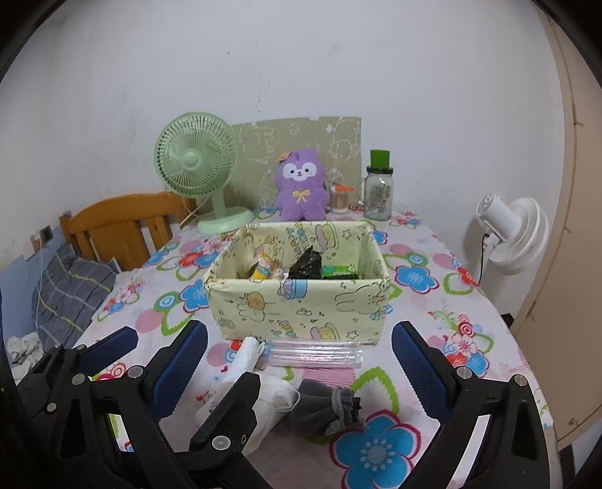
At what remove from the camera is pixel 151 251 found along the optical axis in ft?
2.75

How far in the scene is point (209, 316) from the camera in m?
0.32

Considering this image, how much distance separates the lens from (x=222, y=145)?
17.77 inches

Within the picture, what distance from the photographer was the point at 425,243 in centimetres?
46.2

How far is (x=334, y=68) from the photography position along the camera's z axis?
0.50m

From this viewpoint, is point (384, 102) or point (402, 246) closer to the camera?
point (402, 246)

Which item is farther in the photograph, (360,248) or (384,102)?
(384,102)

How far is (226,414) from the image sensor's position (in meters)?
0.07

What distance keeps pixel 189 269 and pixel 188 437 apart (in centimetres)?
33.9

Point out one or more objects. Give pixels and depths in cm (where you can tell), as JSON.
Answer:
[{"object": "yellow cartoon-print fabric box", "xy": [297, 301], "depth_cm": 22.3}, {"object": "green pack", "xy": [339, 272], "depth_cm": 33.4}, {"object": "clear plastic tube pack", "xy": [314, 354]}, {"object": "black bag", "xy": [306, 265], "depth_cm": 31.4}, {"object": "grey drawstring pouch", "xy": [327, 410], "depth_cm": 16.0}]

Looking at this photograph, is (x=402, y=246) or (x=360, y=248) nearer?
(x=360, y=248)

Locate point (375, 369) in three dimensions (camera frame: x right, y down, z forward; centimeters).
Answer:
(8.5, 12.3, 22.5)

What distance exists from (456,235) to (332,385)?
787 millimetres

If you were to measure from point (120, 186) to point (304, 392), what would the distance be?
3.223 feet

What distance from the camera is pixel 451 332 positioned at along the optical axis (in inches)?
9.79

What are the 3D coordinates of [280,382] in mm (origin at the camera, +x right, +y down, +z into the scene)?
(-17, 116, 192)

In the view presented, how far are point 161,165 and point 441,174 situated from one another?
0.82m

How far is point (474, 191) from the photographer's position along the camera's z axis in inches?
24.97
